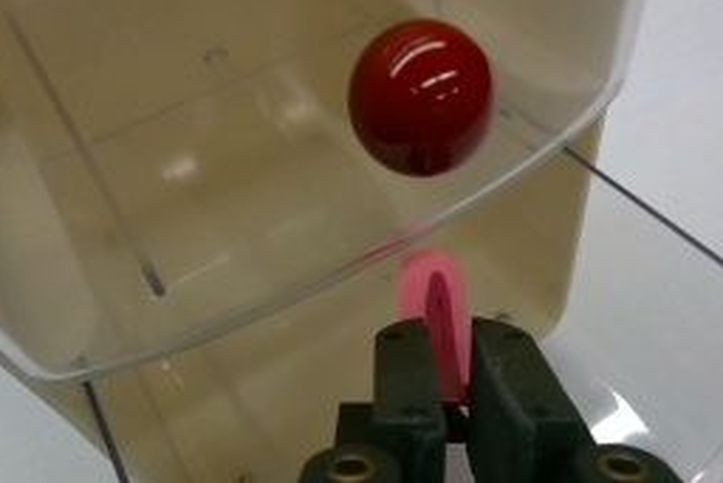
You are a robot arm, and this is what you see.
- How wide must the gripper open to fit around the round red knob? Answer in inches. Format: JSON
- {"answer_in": 0.7}
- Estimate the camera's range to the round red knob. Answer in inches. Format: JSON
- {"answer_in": 2.6}
